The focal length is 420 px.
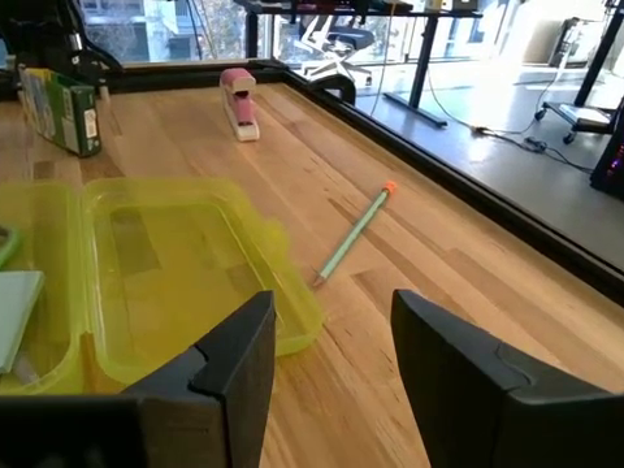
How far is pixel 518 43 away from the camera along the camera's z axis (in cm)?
430.2

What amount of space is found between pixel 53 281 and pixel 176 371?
29.5 centimetres

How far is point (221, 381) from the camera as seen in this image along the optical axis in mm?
61

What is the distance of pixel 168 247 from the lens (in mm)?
350

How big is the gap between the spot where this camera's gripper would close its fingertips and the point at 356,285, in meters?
0.230

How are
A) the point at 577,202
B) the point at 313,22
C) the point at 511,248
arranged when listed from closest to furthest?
1. the point at 511,248
2. the point at 577,202
3. the point at 313,22

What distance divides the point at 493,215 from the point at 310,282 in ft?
0.731

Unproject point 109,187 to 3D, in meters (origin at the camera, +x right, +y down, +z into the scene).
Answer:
(-0.181, -0.041, 0.371)

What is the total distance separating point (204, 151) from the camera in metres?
0.513

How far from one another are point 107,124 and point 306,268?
38.6cm

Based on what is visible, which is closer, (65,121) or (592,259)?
(592,259)

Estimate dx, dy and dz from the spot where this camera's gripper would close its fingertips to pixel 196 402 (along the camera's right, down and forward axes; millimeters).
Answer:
(-21, 2, -59)

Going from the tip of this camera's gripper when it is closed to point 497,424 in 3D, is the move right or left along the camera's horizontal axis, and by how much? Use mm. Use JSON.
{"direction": "right", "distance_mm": 19}

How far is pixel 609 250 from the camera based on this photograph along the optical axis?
83.47 inches

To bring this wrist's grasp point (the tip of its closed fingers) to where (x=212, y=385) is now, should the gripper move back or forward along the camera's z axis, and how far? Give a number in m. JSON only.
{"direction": "back", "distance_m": 0.049}

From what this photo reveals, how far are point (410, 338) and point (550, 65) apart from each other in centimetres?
529.9

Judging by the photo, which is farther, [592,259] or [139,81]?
[139,81]

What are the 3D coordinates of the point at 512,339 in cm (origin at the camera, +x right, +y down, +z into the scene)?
(14.3, 7.6, 30.4)

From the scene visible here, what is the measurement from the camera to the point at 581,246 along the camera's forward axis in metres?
0.381

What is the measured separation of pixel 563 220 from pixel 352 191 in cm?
227.8

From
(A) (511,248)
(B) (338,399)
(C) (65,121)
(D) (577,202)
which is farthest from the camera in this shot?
(D) (577,202)

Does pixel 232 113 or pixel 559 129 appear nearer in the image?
pixel 232 113

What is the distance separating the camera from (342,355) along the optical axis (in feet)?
0.906

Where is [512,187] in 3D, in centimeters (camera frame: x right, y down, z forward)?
(122.3, -28.1, 260.1)

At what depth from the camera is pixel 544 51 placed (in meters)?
4.364

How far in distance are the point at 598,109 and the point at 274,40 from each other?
275.4cm

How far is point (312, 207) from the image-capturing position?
1.408ft
